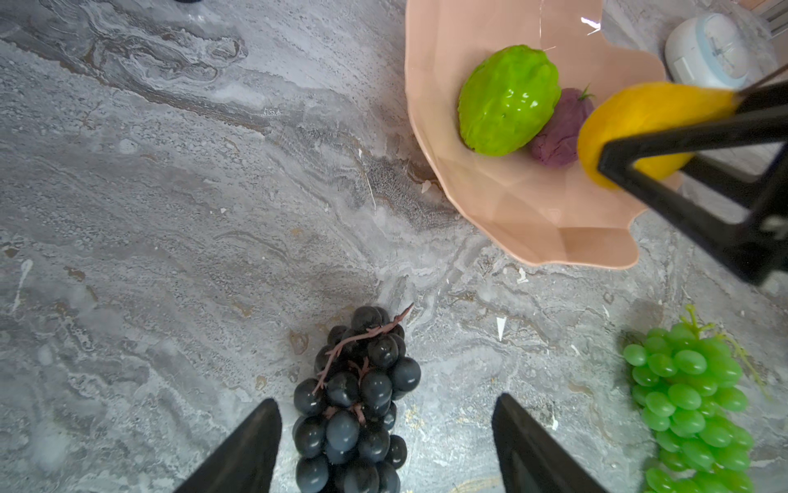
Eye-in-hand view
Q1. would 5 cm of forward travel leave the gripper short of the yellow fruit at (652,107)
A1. yes

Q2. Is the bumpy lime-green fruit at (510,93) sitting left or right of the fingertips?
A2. right

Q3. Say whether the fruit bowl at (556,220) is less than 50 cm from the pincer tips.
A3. yes

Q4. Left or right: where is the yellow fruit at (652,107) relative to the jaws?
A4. right

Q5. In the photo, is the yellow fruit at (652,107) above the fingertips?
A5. yes

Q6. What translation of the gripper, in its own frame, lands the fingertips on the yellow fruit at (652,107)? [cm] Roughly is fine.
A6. right by 15, up by 9 and forward by 10

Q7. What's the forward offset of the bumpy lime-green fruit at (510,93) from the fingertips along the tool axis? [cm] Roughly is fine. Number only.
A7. 16

